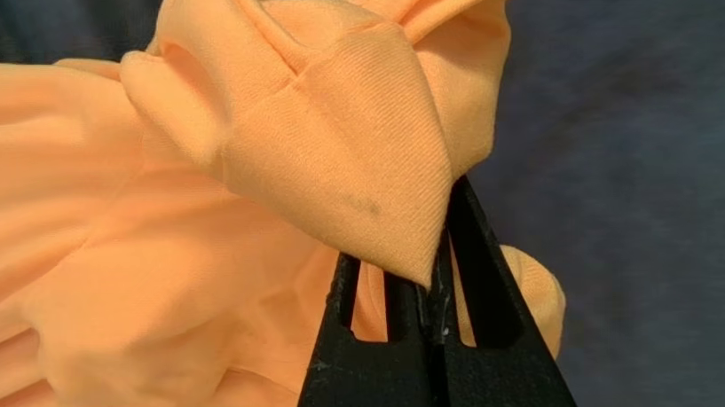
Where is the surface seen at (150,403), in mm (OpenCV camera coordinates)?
(-64, 61, 174)

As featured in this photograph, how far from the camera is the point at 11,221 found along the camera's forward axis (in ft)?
0.580

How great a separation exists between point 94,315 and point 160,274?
22 mm

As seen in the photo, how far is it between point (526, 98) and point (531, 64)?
0.042 ft

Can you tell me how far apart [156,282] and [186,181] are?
2.9 centimetres

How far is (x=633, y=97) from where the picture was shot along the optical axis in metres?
0.208

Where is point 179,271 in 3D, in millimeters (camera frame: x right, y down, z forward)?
(-50, 19, 157)

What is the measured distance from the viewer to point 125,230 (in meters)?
0.162

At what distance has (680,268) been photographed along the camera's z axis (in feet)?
0.711

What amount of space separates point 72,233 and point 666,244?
0.207 meters

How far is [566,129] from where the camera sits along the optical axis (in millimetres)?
214

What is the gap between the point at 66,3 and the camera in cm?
25.0

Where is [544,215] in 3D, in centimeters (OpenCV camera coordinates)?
(7.0, 0.5, 22.1)

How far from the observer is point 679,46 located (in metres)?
0.201

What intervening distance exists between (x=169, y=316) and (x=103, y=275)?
0.89 inches

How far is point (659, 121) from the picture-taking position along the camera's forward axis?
0.207 meters

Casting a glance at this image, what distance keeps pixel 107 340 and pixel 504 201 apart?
0.147m

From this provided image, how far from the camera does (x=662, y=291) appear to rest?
0.220 m
